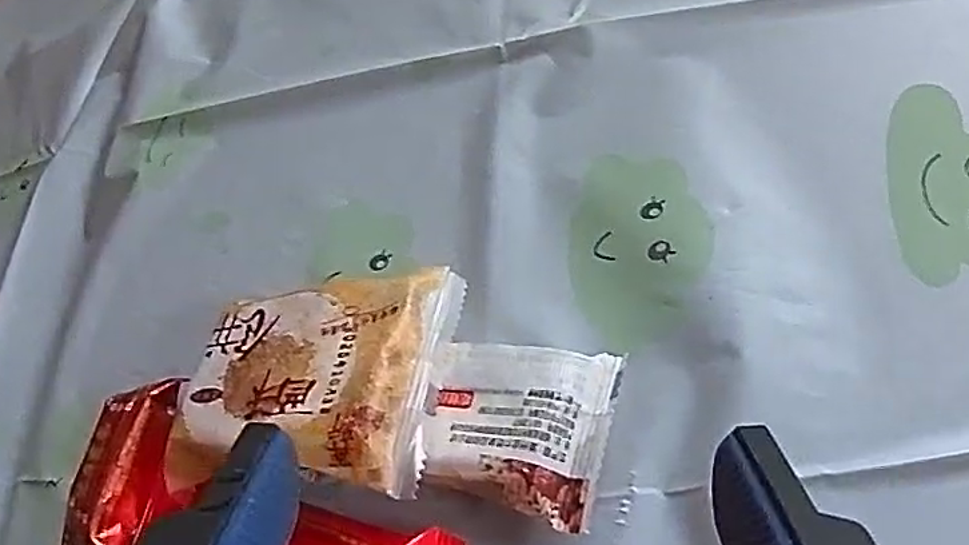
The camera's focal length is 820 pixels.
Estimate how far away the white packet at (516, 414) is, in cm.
22.2
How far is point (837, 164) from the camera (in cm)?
23.5
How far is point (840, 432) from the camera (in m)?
0.193
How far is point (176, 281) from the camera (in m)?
0.299
